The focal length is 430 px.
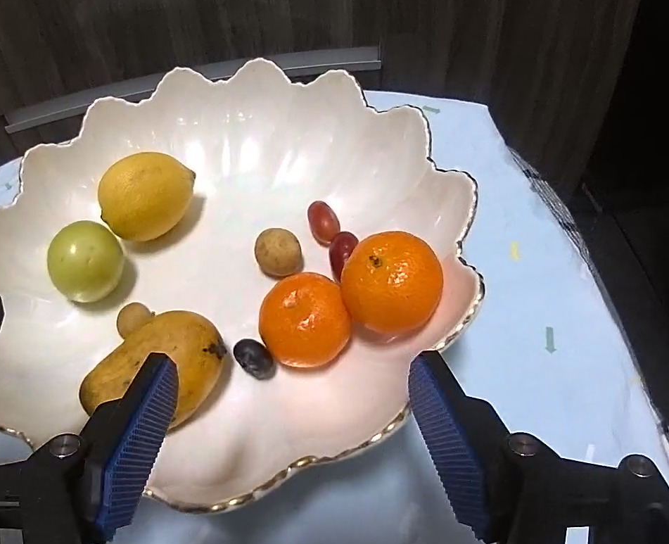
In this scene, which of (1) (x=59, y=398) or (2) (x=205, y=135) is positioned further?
(2) (x=205, y=135)

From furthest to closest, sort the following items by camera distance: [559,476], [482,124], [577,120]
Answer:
1. [577,120]
2. [482,124]
3. [559,476]

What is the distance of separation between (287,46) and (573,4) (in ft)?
1.420

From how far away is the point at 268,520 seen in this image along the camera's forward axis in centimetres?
17.7

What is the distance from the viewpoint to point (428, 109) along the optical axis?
0.334 metres

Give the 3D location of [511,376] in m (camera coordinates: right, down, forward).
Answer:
(0.093, 0.055, 0.211)

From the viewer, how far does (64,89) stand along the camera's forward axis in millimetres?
491

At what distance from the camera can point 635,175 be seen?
56.7cm

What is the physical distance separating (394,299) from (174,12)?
476mm

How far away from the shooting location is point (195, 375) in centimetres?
18.5

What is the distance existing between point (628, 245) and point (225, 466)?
71.6 cm

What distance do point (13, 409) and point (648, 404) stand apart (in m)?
0.325

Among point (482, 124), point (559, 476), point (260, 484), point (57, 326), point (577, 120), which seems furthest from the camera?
point (577, 120)

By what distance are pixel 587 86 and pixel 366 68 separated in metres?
0.390

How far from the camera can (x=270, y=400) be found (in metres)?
0.207

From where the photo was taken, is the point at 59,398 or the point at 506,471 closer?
the point at 506,471

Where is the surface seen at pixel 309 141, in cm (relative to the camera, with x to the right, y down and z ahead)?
(-1.6, -8.7, 28.1)

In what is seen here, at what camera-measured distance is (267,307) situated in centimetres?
20.4

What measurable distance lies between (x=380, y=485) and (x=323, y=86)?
0.239 m

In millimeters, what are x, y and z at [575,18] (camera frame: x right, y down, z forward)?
(376, -369, 499)

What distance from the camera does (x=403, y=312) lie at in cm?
18.4

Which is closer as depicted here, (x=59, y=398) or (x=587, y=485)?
(x=587, y=485)

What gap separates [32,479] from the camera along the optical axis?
5.9 centimetres
